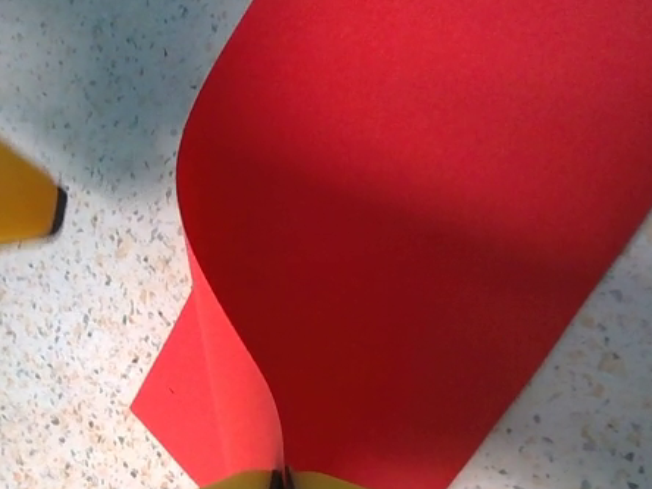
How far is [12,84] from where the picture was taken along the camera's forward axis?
253 millimetres

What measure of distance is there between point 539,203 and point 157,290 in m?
0.12

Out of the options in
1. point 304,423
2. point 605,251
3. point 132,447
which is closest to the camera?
point 605,251

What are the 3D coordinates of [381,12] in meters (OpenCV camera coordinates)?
(0.015, -0.063, 0.163)

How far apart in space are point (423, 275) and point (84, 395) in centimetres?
13.5

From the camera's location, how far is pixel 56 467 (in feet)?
0.67

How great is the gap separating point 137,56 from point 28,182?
0.11m

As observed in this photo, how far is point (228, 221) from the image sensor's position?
179mm

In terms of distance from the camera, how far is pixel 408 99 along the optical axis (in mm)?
154

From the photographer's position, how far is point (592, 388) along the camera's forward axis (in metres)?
0.13

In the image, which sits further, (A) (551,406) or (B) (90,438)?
(B) (90,438)

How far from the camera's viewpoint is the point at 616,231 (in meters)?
0.13

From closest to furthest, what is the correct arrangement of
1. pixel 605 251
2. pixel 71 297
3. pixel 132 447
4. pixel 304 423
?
pixel 605 251 < pixel 304 423 < pixel 132 447 < pixel 71 297

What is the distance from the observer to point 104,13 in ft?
0.75

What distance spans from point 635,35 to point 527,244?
0.05 m

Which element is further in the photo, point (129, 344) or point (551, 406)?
point (129, 344)

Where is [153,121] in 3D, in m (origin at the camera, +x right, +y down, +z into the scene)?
(-0.062, -0.044, 0.205)

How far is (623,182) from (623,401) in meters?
0.05

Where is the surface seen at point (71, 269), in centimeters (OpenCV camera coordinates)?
(-9.9, 1.0, 21.5)

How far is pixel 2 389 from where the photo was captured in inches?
8.89

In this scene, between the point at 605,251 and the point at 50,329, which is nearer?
the point at 605,251

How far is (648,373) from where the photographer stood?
0.12 meters

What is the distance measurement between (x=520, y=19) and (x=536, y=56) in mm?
11
